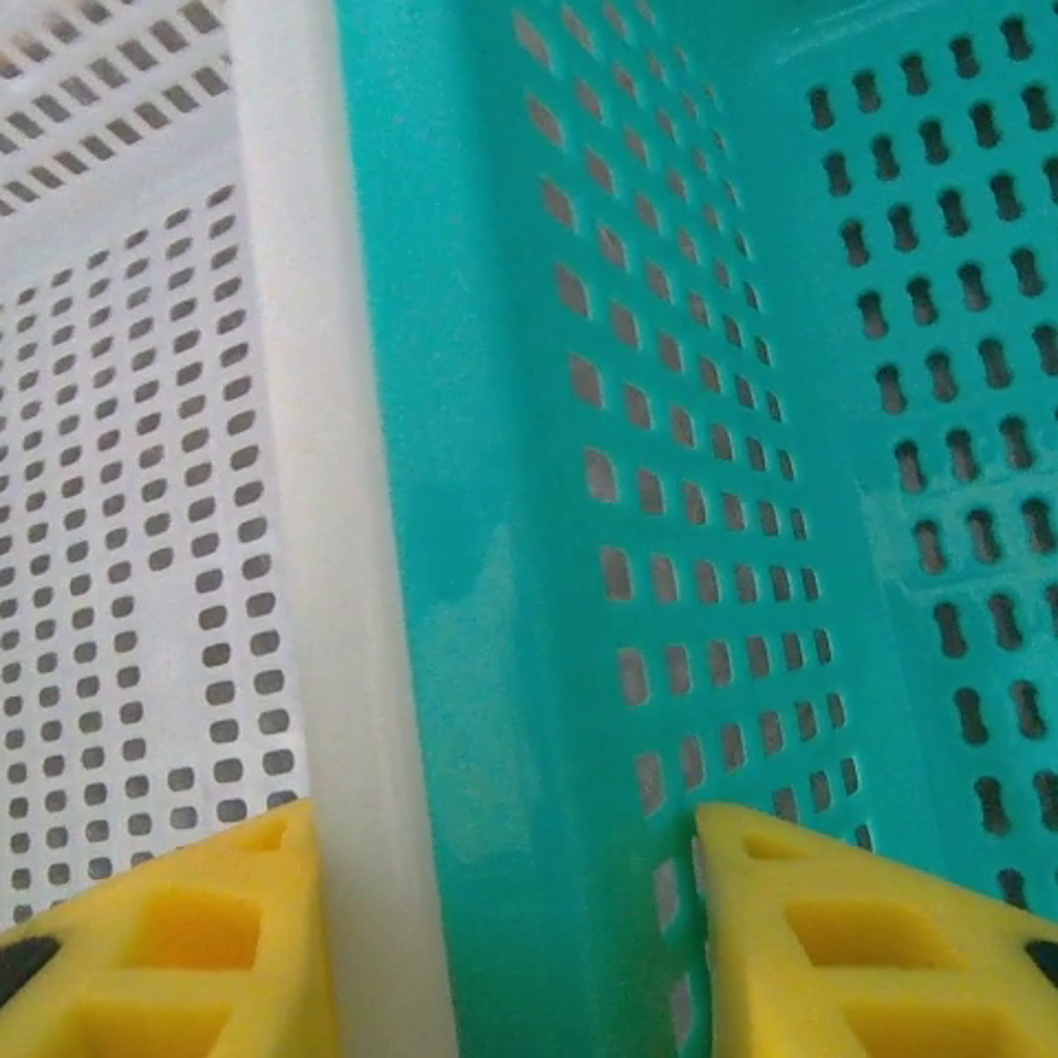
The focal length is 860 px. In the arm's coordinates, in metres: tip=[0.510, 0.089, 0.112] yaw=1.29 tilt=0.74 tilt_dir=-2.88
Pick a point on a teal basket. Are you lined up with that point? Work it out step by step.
Teal basket: pixel (805, 325)
Going straight down, the gripper lands at: (541, 846)
Gap right in the picture ≈ 0.020 m
Gap up in the picture ≈ 0.090 m
Picture right, in the arm's axes = (cos(yaw), sin(yaw)) = (cos(1.29), sin(1.29)) = (0.277, 0.961)
Picture up, in the arm's axes = (-sin(yaw), cos(yaw)) = (-0.961, 0.277)
Move = gap right × picture right + gap up × picture up = 0.020 × (0.277, 0.961) + 0.090 × (-0.961, 0.277) = (-0.081, 0.044) m
New position = tip + move = (0.510, 0.089) + (-0.081, 0.044) = (0.429, 0.133) m
Length of the move = √((-0.081)² + 0.044²) = 0.092 m
Lined up (within 0.02 m)? 0.092 ≥ 0.02, so no
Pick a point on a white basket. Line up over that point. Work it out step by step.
White basket: pixel (80, 534)
Going straight down, the gripper lands at: (541, 846)
Gap right in the picture ≈ -0.191 m
Gap up in the picture ≈ 0.058 m
Picture right, in the arm's axes = (cos(yaw), sin(yaw)) = (cos(1.29), sin(1.29)) = (0.277, 0.961)
Picture up, in the arm's axes = (-sin(yaw), cos(yaw)) = (-0.961, 0.277)
Move = gap right × picture right + gap up × picture up = -0.191 × (0.277, 0.961) + 0.058 × (-0.961, 0.277) = (-0.109, -0.167) m
New position = tip + move = (0.510, 0.089) + (-0.109, -0.167) = (0.401, -0.078) m
Length of the move = √((-0.109)² + (-0.167)²) = 0.199 m
Lined up before moving (within 0.02 m)? 0.199 ≥ 0.02, so no
